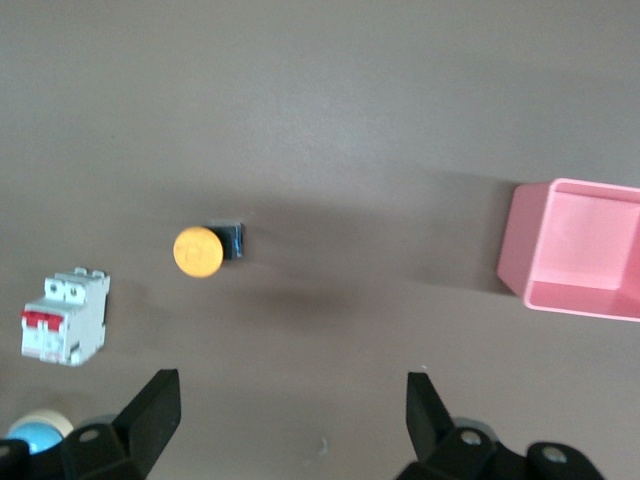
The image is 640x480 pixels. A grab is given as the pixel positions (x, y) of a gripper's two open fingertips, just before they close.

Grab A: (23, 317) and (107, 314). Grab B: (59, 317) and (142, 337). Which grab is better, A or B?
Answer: A

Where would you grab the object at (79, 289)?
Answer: [[18, 315], [111, 321]]

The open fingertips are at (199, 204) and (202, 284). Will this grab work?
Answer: Yes

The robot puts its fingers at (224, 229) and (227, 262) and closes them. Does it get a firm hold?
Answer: No

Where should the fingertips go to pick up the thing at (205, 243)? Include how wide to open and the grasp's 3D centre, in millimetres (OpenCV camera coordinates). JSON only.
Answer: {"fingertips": [[186, 215], [229, 274]], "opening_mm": 60, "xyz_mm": [-96, 3, 325]}

